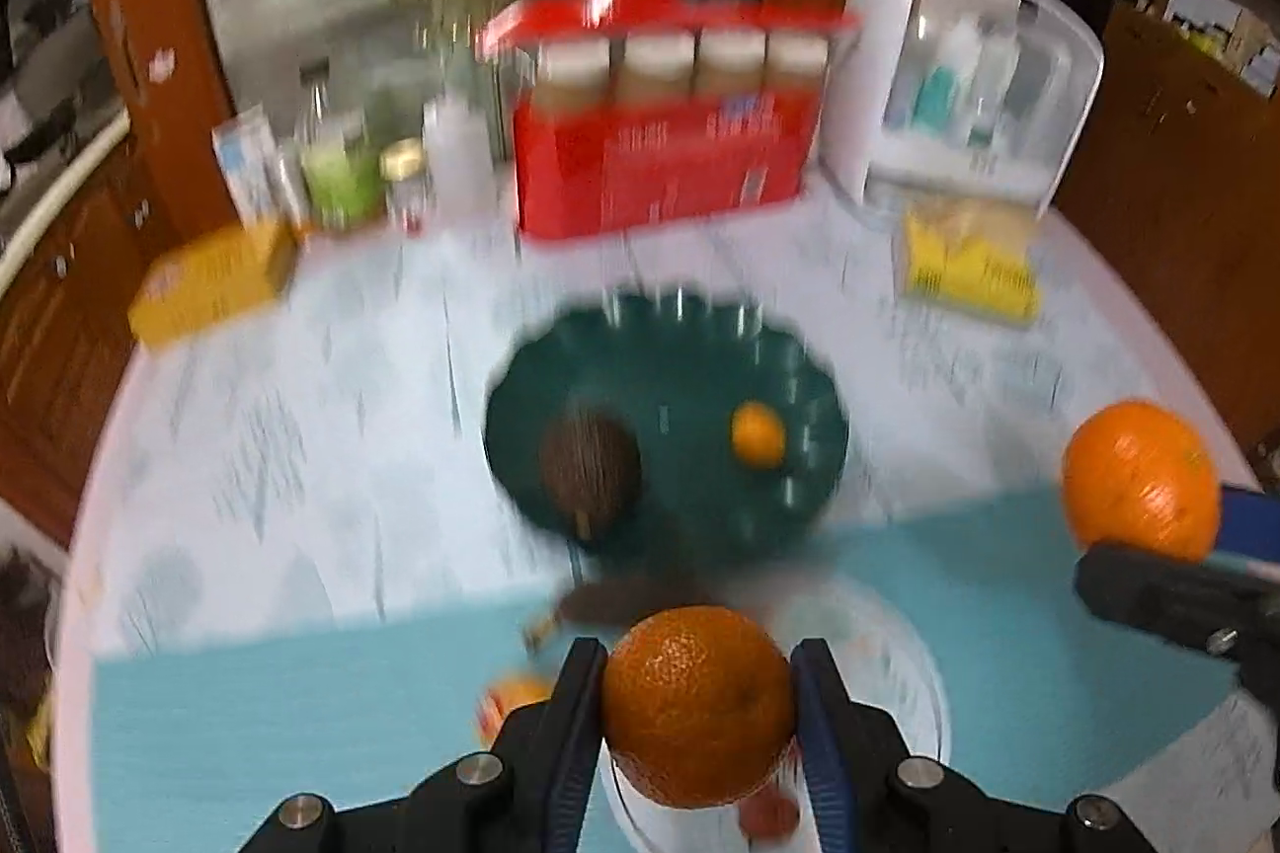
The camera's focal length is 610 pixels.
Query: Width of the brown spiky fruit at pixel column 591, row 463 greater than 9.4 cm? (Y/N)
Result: N
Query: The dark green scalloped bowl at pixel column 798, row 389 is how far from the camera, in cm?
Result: The dark green scalloped bowl at pixel column 798, row 389 sits about 42.7 cm away.
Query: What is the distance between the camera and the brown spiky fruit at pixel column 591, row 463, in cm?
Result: 33.7 cm.
